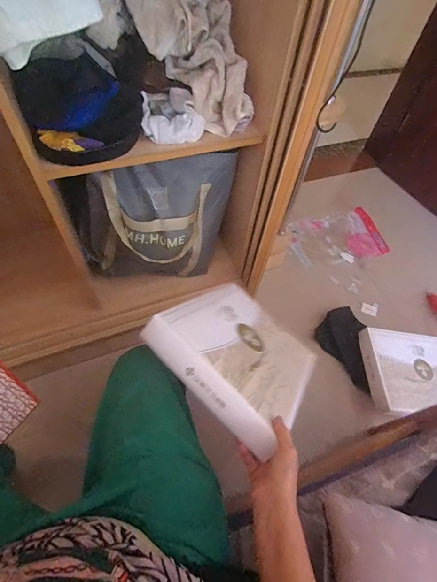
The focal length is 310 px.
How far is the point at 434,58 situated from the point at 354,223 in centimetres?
98.4

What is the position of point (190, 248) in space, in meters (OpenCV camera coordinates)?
(-0.086, -0.133, 0.949)

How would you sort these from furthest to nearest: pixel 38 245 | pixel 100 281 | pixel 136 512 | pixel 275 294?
pixel 275 294
pixel 100 281
pixel 38 245
pixel 136 512

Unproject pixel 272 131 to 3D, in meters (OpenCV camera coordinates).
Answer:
(0.121, -0.358, 0.687)

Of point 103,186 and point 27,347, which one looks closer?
point 103,186

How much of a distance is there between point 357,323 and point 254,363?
0.717m

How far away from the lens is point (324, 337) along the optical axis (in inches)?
46.56

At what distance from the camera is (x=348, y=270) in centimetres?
137.0

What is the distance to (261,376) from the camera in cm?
54.9

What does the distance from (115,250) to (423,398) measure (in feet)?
3.596

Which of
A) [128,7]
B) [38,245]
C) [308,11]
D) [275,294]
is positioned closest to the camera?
[308,11]

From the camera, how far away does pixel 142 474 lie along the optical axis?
1.401 feet

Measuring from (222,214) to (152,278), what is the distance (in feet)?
1.071

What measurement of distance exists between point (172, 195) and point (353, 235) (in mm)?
1014

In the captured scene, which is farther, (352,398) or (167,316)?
(352,398)

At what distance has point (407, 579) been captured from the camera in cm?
32.4

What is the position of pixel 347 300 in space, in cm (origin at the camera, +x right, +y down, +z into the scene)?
(53.7, 4.0, 127.8)

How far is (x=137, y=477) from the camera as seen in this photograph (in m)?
0.423

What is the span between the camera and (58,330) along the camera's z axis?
0.977m

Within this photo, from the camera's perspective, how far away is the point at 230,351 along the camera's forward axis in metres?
0.544

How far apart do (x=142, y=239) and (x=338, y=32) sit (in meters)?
0.617

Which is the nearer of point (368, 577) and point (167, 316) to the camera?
point (368, 577)

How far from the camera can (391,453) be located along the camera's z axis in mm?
562
